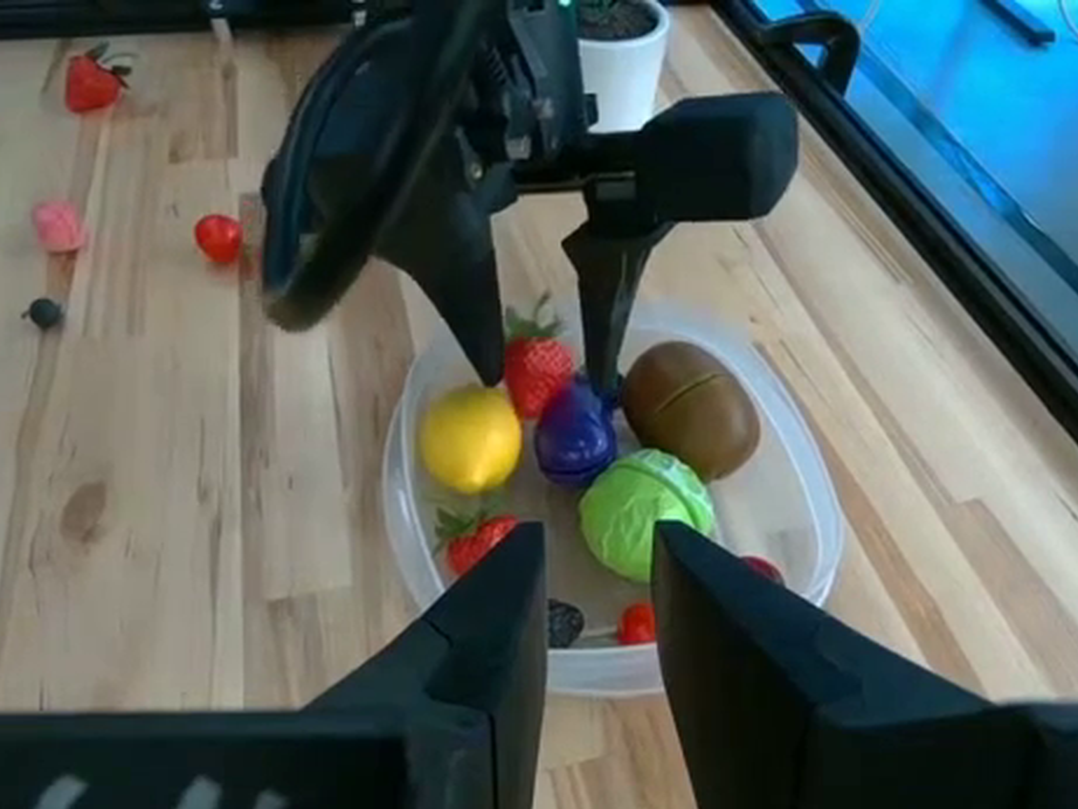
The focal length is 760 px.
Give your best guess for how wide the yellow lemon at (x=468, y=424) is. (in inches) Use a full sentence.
Edge to edge, the yellow lemon at (x=468, y=424) spans 1.7 in.
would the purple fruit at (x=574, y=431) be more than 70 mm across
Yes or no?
no
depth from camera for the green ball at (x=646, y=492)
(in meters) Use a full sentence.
From the viewpoint of this photo, the green ball at (x=646, y=492) is 0.295 m away.
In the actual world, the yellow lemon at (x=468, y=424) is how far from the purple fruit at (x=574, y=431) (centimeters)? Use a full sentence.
The direct distance between the yellow lemon at (x=468, y=424) and the purple fruit at (x=574, y=431) works out to 4.3 cm.
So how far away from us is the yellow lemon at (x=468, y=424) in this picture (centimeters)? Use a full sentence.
The z-distance from the camera to the yellow lemon at (x=468, y=424) is 31.3 cm.
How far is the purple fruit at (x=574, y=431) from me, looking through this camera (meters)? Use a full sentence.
The range from the camera to the purple fruit at (x=574, y=431) is 0.315 m.
